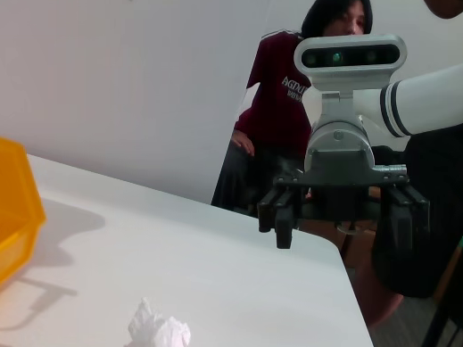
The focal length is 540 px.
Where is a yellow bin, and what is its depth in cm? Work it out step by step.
Location: (18, 213)
Opposite edges: (18, 144), (18, 268)
Apparent size = 268 − 144 = 124 px
Actual size ≈ 10.6 cm
Depth = focal length × actual size ÷ apparent size = 540 × 10.6 ÷ 124 = 46.2 cm
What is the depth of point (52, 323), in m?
0.452
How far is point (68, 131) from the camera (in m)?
0.822
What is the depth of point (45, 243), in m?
0.571
